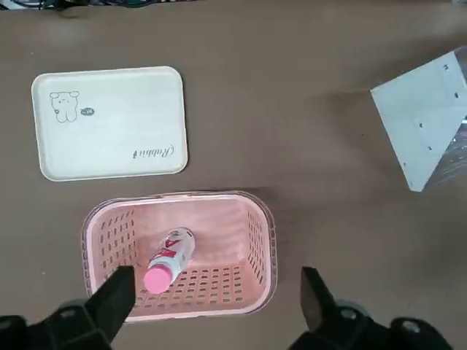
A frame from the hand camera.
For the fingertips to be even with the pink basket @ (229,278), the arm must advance 0.372 m.
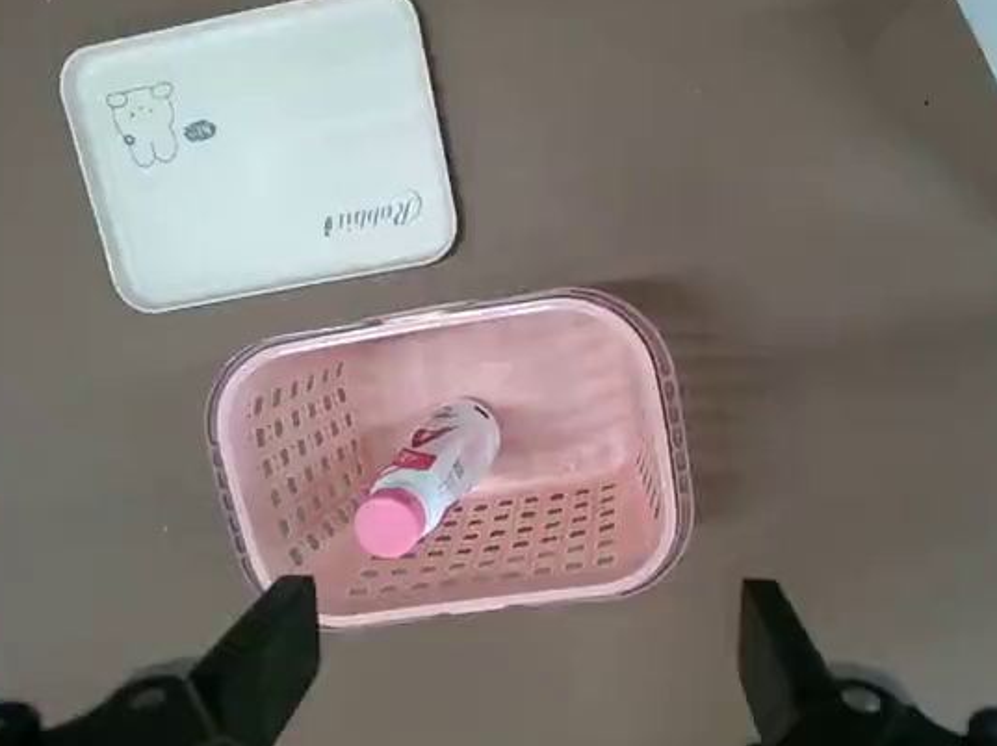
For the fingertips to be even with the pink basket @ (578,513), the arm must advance 0.395 m.
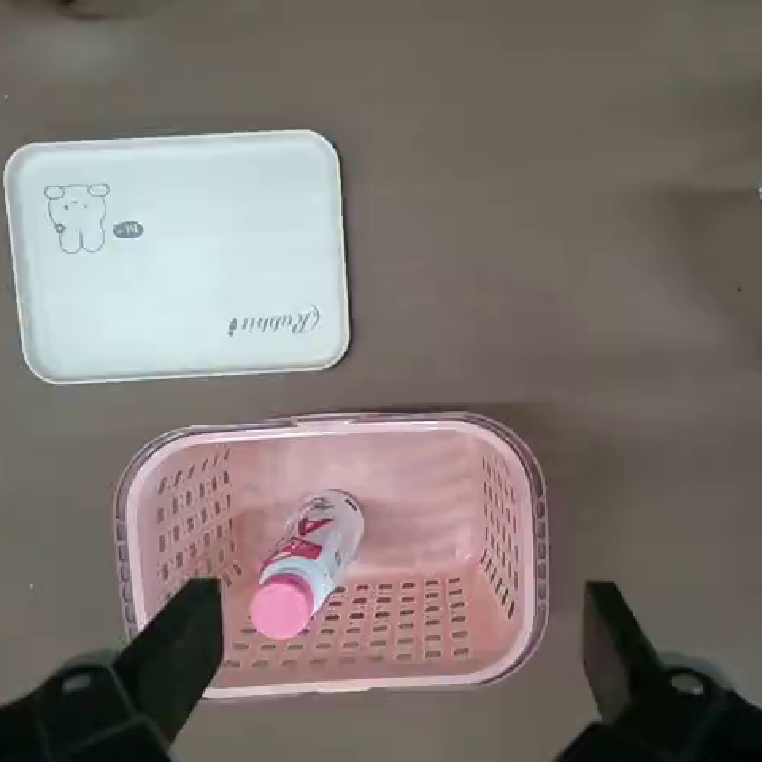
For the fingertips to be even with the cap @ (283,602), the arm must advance 0.226 m.
